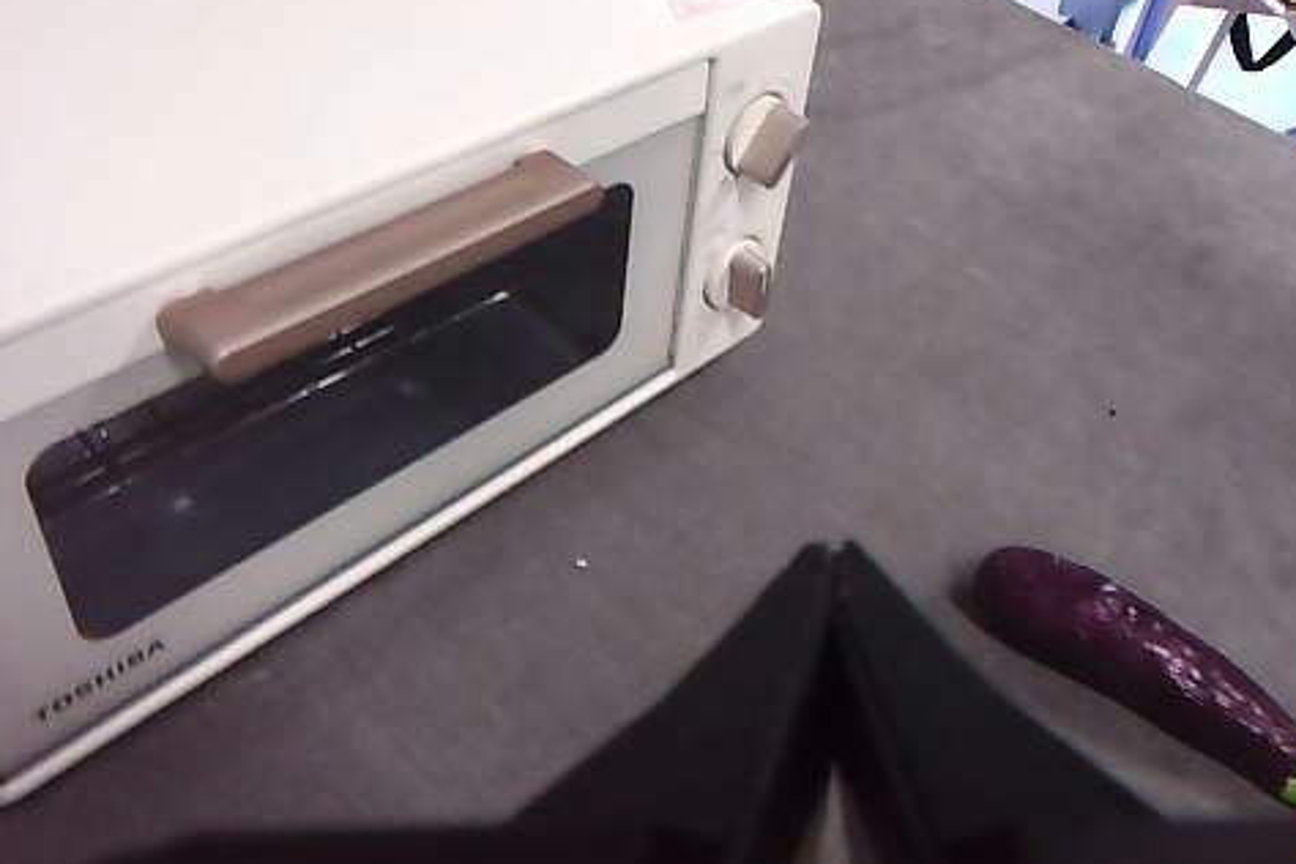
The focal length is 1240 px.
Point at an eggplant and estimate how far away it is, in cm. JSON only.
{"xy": [1056, 608], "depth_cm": 51.0}
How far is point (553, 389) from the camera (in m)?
0.510
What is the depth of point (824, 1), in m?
0.965
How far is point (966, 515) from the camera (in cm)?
58.5
